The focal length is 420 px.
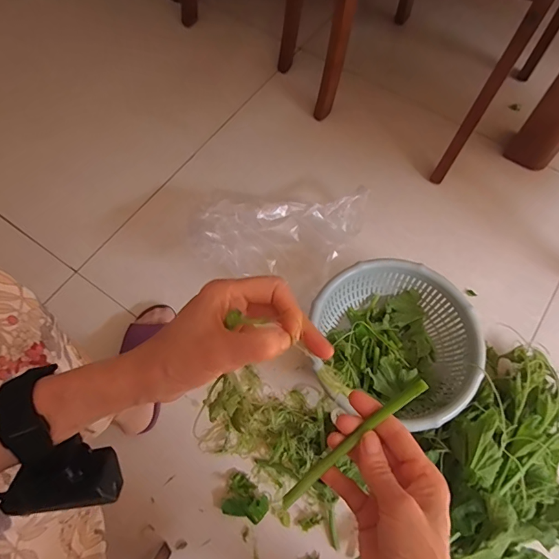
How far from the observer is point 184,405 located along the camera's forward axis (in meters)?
0.74

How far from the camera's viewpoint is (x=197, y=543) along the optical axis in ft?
2.16

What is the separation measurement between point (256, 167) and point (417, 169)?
387mm

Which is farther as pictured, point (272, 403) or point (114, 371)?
point (272, 403)

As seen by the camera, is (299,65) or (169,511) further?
(299,65)

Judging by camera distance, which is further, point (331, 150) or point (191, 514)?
point (331, 150)

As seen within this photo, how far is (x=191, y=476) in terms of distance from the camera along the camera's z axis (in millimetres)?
699

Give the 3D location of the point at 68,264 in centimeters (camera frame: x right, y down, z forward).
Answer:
(-44.0, -3.0, 86.5)

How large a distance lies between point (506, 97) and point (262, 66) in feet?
2.08

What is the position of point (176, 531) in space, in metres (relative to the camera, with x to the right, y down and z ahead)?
(-0.165, 0.402, 0.663)

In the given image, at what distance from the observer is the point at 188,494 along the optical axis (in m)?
0.69

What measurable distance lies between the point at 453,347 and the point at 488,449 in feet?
0.58

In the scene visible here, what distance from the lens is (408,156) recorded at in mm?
1008

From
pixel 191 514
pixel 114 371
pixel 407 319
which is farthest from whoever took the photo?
pixel 407 319

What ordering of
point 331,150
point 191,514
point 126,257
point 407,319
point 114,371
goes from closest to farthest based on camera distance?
point 114,371
point 191,514
point 407,319
point 126,257
point 331,150

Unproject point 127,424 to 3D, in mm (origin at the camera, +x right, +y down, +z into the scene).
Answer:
(-259, 248, 709)

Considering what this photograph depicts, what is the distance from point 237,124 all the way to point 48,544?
0.90m

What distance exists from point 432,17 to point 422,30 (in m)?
0.04

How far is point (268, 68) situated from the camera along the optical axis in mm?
1085

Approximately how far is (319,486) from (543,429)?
1.253ft

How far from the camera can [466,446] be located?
2.080 ft

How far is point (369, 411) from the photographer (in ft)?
1.01

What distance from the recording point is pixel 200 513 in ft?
2.21
